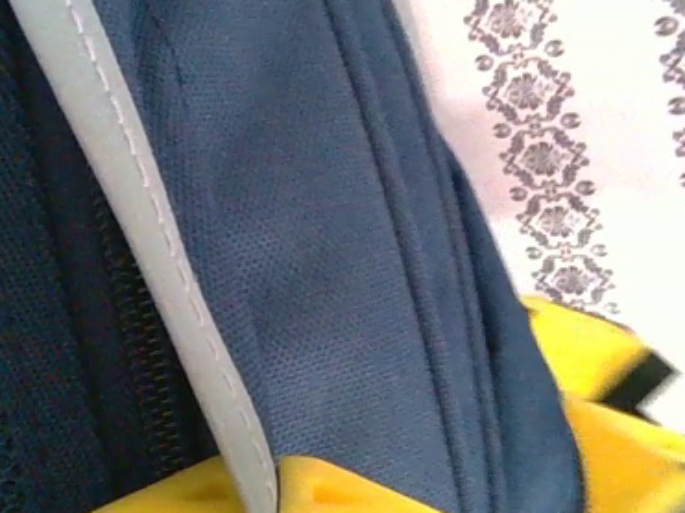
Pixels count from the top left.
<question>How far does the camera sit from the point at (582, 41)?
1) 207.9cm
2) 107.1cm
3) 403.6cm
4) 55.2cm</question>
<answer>4) 55.2cm</answer>
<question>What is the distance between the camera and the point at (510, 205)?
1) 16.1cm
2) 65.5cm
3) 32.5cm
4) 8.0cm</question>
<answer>2) 65.5cm</answer>
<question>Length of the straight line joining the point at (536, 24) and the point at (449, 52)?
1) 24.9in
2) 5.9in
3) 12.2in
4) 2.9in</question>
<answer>4) 2.9in</answer>
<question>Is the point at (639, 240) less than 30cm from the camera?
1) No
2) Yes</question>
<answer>1) No</answer>
